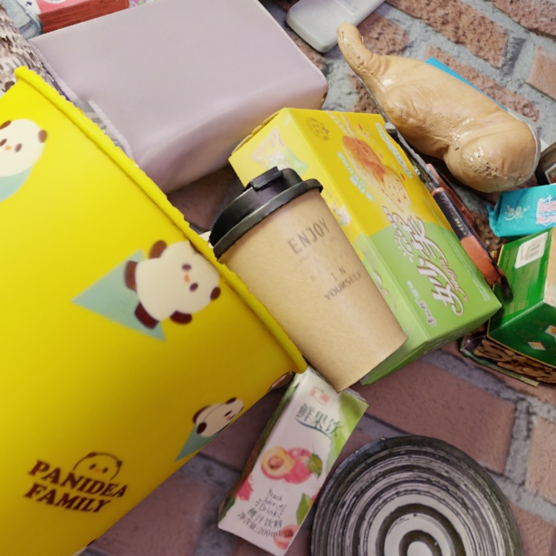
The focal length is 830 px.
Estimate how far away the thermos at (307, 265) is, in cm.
55.9
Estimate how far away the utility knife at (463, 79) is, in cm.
87.2
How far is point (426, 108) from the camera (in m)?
0.75
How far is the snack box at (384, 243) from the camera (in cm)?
67.3
